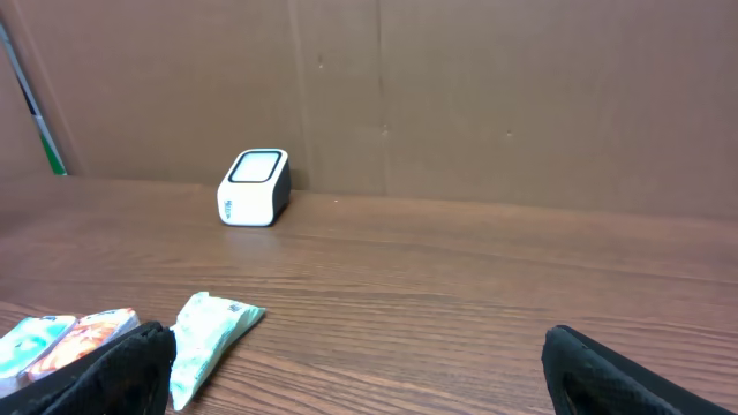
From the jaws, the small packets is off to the left as seen in the photo.
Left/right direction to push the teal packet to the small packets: left.
